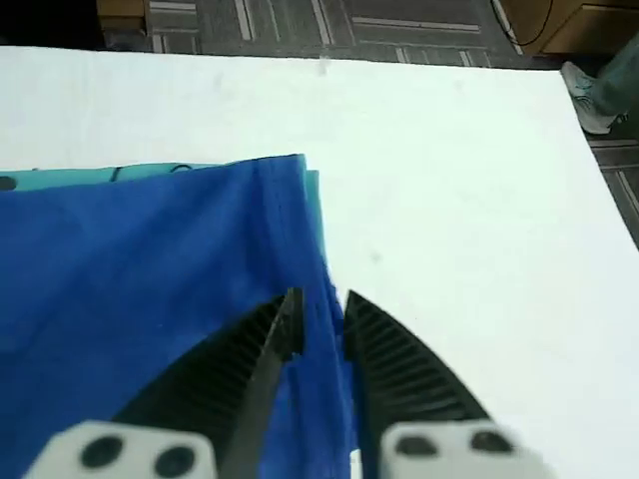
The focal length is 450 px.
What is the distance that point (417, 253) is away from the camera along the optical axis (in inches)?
11.69

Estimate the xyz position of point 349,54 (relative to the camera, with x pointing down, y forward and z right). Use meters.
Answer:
(-0.559, 1.359, 0.060)

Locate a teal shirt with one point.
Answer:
[313, 180]

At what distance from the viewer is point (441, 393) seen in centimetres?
9.1

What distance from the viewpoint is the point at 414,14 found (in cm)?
149.7

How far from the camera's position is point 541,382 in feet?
0.938

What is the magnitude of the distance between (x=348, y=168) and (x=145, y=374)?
0.612 ft

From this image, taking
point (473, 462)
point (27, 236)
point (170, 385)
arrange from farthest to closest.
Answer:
point (27, 236) > point (170, 385) > point (473, 462)

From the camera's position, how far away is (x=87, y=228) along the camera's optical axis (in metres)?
0.193

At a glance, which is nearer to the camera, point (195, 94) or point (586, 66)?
point (195, 94)

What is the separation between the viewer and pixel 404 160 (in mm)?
322

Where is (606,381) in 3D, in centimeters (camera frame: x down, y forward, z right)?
(9.4, 29.9, 18.3)

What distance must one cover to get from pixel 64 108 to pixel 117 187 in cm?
10.7

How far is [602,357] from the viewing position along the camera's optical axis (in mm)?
305

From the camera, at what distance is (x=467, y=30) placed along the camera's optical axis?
153.9cm

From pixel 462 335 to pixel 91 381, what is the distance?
20.7 centimetres

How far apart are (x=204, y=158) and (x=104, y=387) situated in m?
0.154

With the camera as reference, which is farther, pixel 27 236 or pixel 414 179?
pixel 414 179
